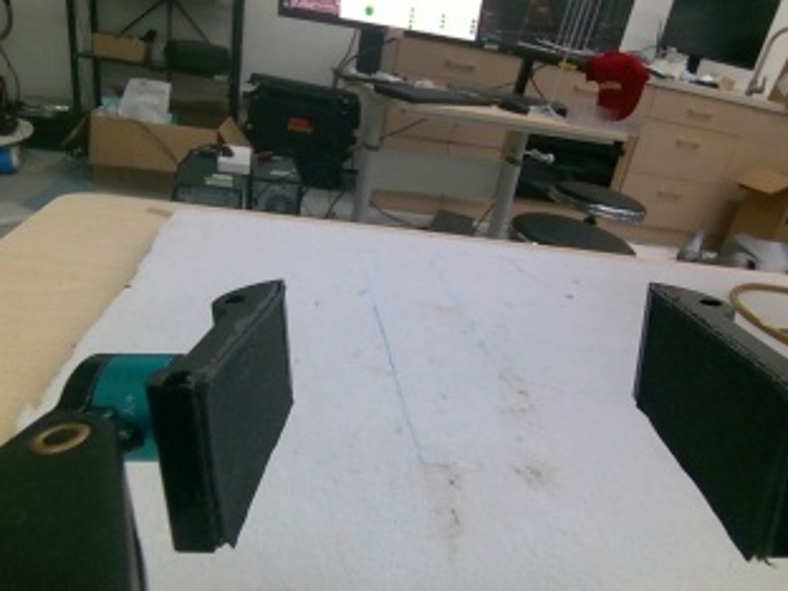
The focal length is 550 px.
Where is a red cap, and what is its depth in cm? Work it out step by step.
Location: (617, 79)
Endpoints: (617, 51), (617, 119)
Apparent size = 119 - 51 = 68 px
Actual size ≈ 20.1 cm
Depth = focal length · actual size / apparent size = 550 · 20.1 / 68 = 162.6 cm
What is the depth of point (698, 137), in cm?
289.8
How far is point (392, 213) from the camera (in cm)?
255.0
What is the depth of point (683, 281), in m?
0.467
